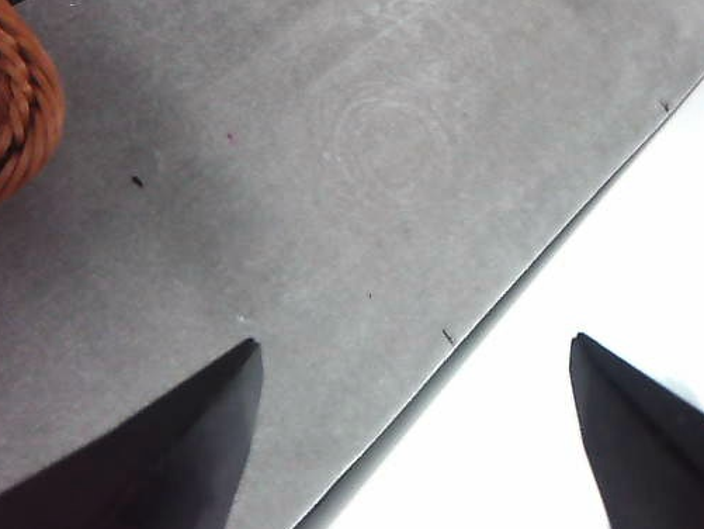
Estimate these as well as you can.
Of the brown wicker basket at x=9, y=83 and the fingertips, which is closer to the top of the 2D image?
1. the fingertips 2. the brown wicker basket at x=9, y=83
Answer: 2. the brown wicker basket at x=9, y=83
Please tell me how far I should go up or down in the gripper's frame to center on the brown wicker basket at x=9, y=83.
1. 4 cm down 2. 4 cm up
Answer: 2. 4 cm up
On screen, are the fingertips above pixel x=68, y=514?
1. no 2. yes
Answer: 2. yes
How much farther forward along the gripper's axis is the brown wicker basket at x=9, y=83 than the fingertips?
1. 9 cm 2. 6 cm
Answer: 1. 9 cm
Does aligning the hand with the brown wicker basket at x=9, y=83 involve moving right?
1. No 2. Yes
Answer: 1. No
